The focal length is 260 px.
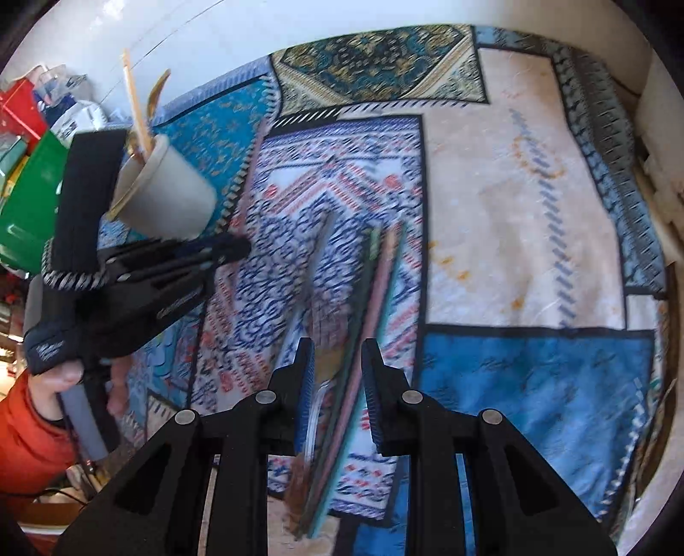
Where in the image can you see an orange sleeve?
(25, 436)

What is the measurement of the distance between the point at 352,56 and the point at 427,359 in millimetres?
313

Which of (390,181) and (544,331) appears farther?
(390,181)

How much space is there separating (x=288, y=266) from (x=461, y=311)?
126 millimetres

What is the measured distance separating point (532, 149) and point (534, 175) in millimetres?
34

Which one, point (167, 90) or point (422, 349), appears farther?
point (167, 90)

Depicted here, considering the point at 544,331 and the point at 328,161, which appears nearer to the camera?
the point at 544,331

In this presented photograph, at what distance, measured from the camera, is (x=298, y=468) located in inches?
5.65

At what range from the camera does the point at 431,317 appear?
15.3cm

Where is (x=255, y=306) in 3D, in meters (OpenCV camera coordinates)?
(-0.060, 0.017, 0.193)

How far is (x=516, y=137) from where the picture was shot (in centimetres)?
16.9

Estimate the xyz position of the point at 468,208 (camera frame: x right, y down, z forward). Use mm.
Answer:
(96, -53, 166)

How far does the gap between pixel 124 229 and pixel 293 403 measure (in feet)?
1.399

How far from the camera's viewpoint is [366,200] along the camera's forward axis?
194 mm

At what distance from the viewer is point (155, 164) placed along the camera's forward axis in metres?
0.164

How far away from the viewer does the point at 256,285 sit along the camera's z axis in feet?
0.653

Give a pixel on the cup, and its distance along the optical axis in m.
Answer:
(170, 200), 0.195 m

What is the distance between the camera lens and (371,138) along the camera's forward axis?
0.213 m

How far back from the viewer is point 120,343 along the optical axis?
91 mm
